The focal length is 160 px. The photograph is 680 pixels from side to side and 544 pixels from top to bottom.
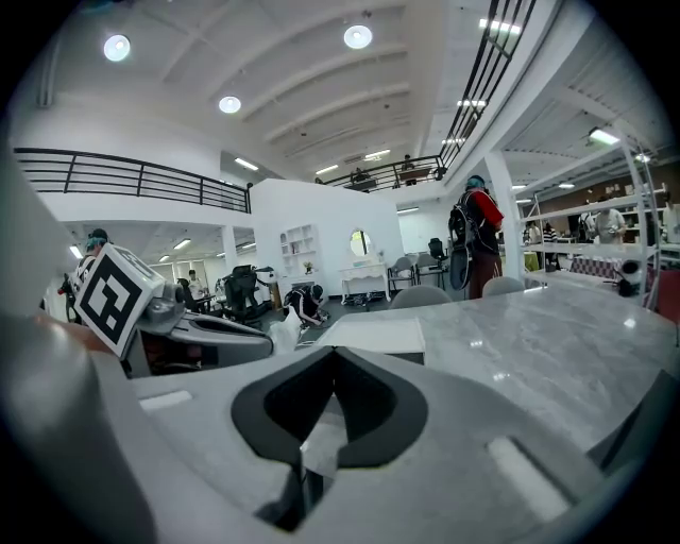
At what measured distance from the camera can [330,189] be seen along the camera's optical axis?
135.81 inches

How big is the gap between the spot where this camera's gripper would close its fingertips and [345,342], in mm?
288

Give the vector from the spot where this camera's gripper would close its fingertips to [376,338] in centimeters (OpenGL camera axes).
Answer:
(9.9, -11.3, -25.7)

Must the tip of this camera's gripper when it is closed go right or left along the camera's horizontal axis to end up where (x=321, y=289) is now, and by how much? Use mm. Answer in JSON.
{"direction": "left", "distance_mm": 269}

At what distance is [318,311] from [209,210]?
3.553 m

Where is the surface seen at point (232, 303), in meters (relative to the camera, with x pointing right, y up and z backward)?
(-1.608, -0.514, -2.152)

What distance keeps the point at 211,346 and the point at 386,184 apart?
5.732m

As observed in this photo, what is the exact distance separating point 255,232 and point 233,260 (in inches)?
43.12

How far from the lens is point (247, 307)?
7.606 feet

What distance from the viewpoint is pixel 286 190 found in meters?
3.820

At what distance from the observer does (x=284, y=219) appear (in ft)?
12.881

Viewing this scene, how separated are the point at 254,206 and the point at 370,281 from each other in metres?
3.898

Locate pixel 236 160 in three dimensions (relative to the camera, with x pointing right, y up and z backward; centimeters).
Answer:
(-388.4, 414.4, -482.9)

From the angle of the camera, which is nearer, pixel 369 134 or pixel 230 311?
pixel 230 311

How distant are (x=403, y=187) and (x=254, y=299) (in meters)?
4.731

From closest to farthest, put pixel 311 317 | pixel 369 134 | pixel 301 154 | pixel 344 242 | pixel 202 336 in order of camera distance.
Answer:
pixel 202 336 < pixel 311 317 < pixel 344 242 < pixel 369 134 < pixel 301 154

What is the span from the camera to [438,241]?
484.4 cm

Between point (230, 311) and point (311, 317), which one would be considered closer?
point (230, 311)

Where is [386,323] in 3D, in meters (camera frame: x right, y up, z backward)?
(0.134, -0.151, -0.426)

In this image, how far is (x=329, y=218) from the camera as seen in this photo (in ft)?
11.582

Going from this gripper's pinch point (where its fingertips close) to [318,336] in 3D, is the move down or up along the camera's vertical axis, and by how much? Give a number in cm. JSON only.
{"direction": "down", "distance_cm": 84.3}

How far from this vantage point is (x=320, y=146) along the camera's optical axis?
18.920ft

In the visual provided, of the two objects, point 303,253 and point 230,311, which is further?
point 303,253

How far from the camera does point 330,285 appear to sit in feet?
12.079

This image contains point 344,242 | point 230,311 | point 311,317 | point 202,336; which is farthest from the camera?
point 344,242

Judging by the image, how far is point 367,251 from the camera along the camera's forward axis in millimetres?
3351

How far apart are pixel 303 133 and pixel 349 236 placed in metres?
4.940
